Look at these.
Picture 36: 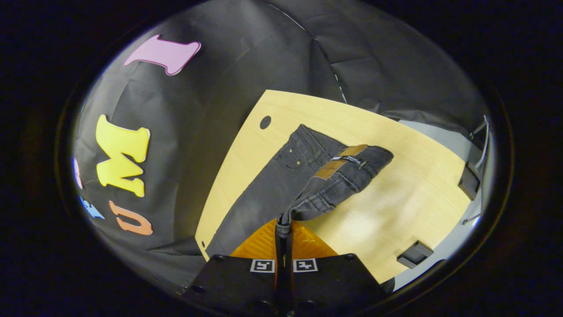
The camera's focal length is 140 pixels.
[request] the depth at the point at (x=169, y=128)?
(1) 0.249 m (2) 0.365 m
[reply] (2) 0.365 m
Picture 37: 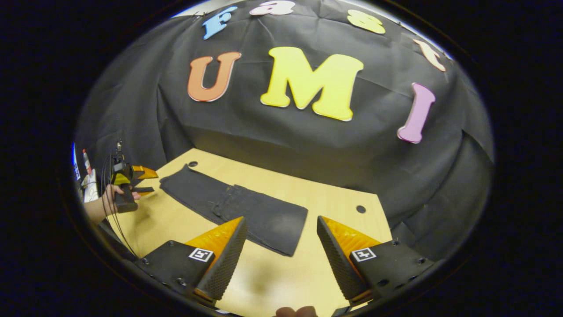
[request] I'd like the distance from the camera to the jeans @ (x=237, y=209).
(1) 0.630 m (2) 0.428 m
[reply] (2) 0.428 m
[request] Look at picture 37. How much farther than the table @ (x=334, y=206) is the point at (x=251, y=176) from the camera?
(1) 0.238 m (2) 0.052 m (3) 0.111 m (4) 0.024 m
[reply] (3) 0.111 m
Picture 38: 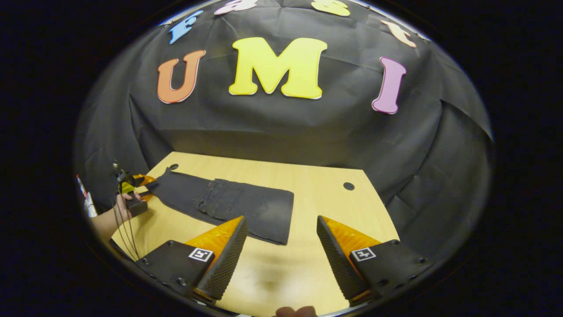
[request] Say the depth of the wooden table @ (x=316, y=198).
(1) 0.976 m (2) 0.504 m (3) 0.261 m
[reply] (2) 0.504 m
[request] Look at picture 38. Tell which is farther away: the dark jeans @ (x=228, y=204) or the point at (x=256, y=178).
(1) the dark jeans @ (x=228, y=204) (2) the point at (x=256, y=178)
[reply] (2) the point at (x=256, y=178)
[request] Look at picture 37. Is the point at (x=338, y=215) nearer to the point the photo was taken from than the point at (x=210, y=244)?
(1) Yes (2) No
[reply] (2) No
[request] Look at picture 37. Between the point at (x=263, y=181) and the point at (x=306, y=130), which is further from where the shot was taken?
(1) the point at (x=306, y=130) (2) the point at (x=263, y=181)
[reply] (2) the point at (x=263, y=181)
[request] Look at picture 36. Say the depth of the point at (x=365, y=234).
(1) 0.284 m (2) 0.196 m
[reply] (2) 0.196 m
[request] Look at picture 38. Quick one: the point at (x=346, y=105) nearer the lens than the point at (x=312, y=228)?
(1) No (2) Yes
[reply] (1) No
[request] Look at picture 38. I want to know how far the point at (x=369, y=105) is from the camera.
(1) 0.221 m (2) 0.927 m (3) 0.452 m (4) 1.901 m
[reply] (3) 0.452 m
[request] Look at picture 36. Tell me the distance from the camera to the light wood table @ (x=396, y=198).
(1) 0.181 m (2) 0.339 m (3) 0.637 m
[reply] (1) 0.181 m
